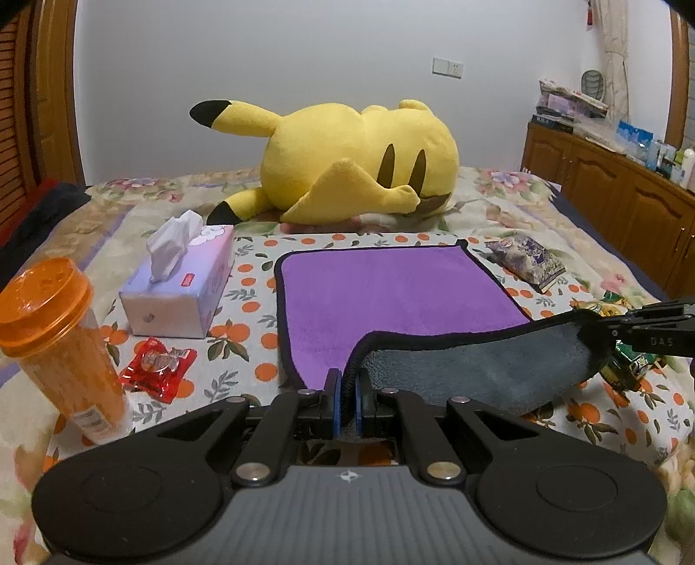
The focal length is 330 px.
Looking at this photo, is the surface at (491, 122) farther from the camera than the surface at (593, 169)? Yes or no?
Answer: yes
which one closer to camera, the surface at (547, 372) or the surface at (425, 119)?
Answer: surface at (547, 372)
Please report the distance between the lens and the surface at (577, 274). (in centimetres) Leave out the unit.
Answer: 49.6
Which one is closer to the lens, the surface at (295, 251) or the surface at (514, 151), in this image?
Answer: surface at (295, 251)
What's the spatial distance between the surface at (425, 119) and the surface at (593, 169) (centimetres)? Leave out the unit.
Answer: 121.6
